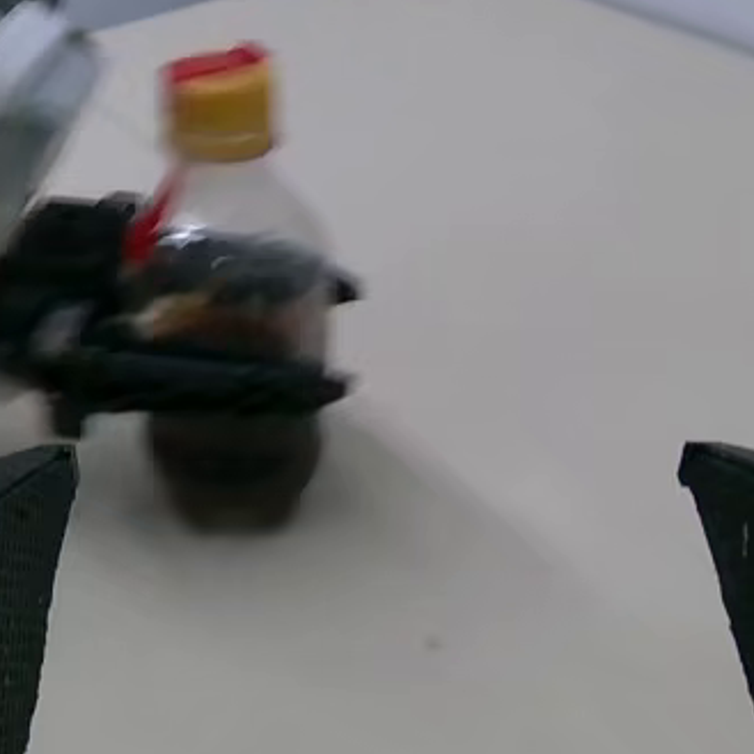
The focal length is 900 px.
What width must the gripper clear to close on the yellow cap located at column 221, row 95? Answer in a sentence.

The yellow cap located at column 221, row 95 is roughly 3.0 cm across.

